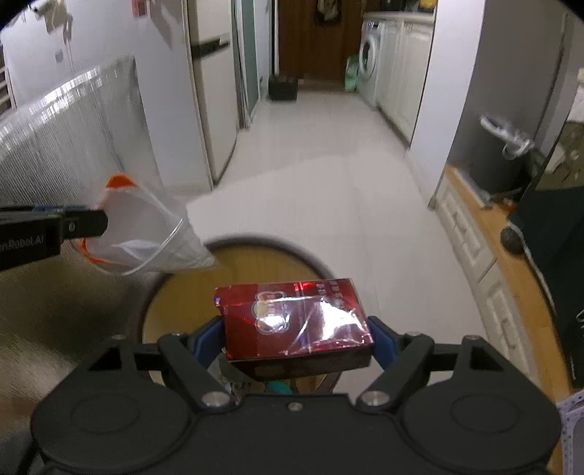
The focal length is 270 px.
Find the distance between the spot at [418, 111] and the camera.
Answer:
1.252 m
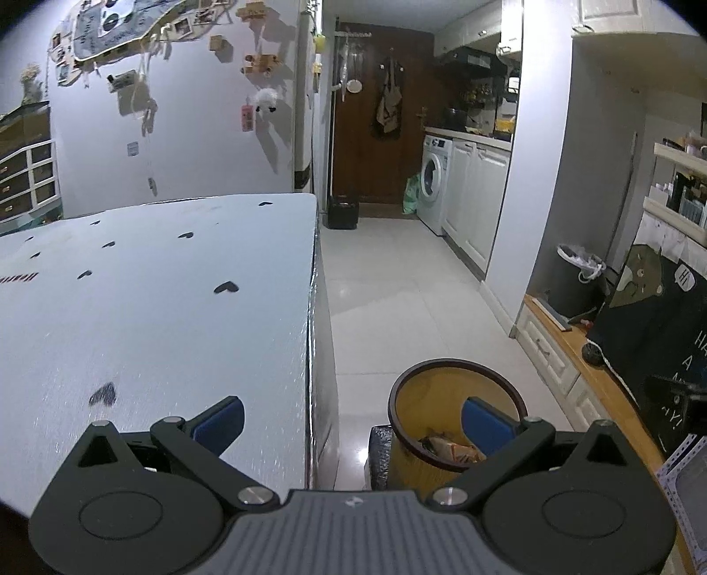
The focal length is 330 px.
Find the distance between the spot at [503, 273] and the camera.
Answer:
1.638 m
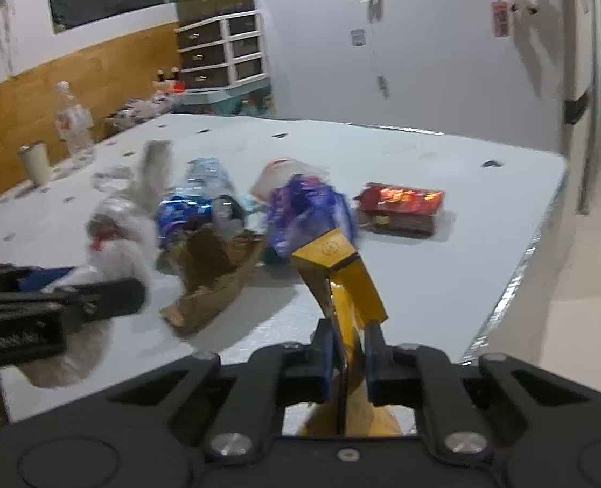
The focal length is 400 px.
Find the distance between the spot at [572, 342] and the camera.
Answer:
1.043 m
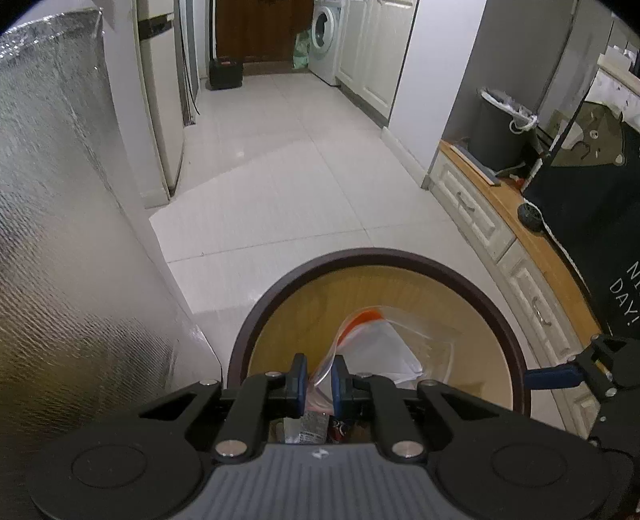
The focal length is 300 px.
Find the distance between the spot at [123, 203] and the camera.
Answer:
0.260 m
